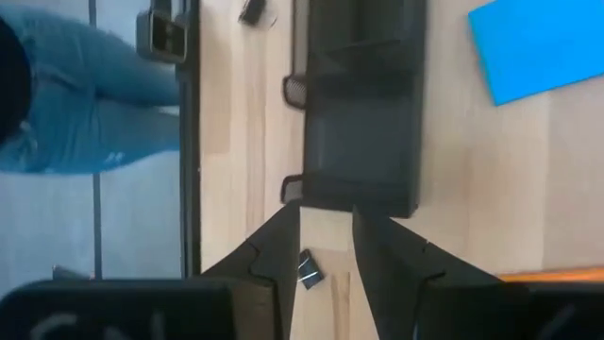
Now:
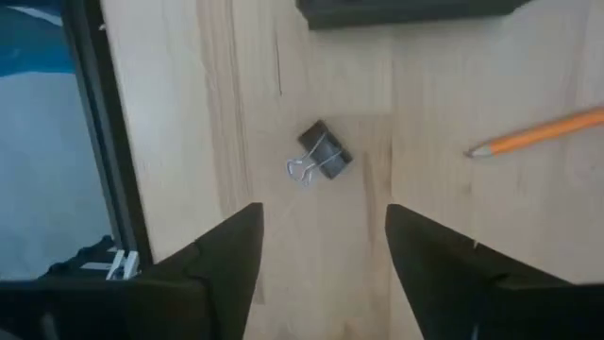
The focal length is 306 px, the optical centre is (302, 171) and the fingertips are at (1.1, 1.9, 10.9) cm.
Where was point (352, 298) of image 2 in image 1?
out of view
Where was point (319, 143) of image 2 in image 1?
[304, 263]
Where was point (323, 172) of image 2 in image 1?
[304, 284]
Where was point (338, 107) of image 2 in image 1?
[318, 243]
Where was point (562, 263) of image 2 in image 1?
out of view
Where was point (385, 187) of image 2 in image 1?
[345, 300]
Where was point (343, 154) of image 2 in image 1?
[318, 273]
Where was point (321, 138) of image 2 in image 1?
[306, 260]
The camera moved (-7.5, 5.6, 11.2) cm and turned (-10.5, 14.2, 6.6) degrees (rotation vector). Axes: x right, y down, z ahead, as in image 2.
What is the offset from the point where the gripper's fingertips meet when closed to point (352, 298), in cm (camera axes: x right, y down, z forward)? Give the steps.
Same point in image 1: out of view, so can't triangulate
Estimated depth ≈ 21.0 cm
Right of the camera = (x − centre x) × depth / focal length = (352 − 302) × 21.0 / 306 = 3.4 cm
Down from the camera = (y − centre y) × depth / focal length = (298 − 171) × 21.0 / 306 = 8.7 cm
Offset = (right, down, depth) − fingertips = (3.4, 8.7, 21.0) − (1.1, 1.9, 10.9) = (2.3, 6.8, 10.1) cm
Would closing now pinch that exact spot? no
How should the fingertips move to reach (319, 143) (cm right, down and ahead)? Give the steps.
Same point in image 1: (304, 263)
Lens distortion: small
Without the rotation = (304, 263) rotated by (10.5, -14.2, -6.6) degrees = (235, 209)
Parallax in x = 235 − 319 = -84 px
Pixels from centre = 235 − 302 = -67 px
Depth = (focal length × move right − pixels from centre × move ahead) / parallax = (306 × (-7.5) − (-67) × 11.2) / (-84) = (-2295 − (-750.4)) / (-84) = -1544.6 / (-84) = 18.4 cm
Right of the camera = (x − centre x) × depth / focal length = (319 − 302) × 18.4 / 306 = 1.0 cm
Down from the camera = (y − centre y) × depth / focal length = (143 − 171) × 18.4 / 306 = -1.7 cm
Offset = (right, down, depth) − fingertips = (1.0, -1.7, 18.4) − (1.1, 1.9, 10.9) = (-0.1, -3.6, 7.5) cm
Would closing now pinch that exact spot? no
